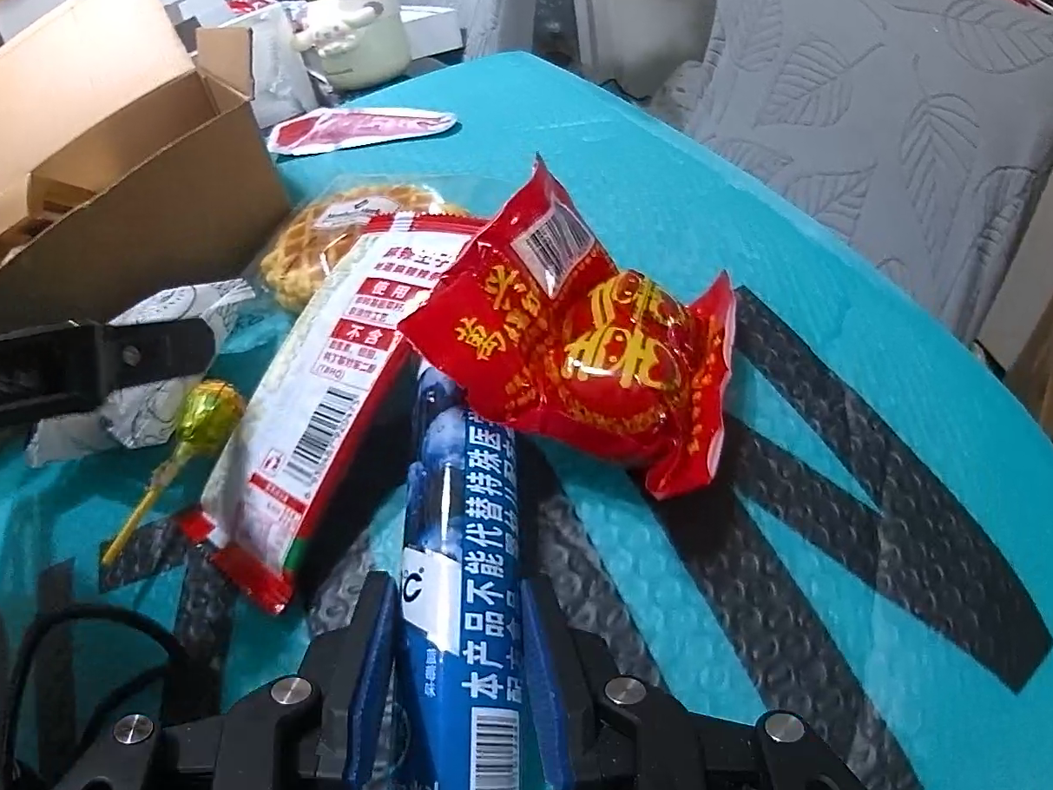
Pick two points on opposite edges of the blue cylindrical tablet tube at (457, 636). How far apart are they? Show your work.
True size ≈ 2.4 cm
Endpoints: (397, 636), (521, 638)
Apparent size = √((521 - 397)² + (638 - 636)²) = 124 px
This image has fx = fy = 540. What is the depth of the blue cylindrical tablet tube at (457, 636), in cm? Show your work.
Depth = focal length × true size / apparent size = 540 × 2.4 / 124 = 10.5 cm
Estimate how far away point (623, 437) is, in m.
0.13
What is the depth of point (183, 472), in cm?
18.0
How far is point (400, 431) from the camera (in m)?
0.17
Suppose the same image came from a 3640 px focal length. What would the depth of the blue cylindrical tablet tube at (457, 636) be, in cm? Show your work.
Depth = focal length × true size / apparent size = 3640 × 2.4 / 124 = 70.5 cm
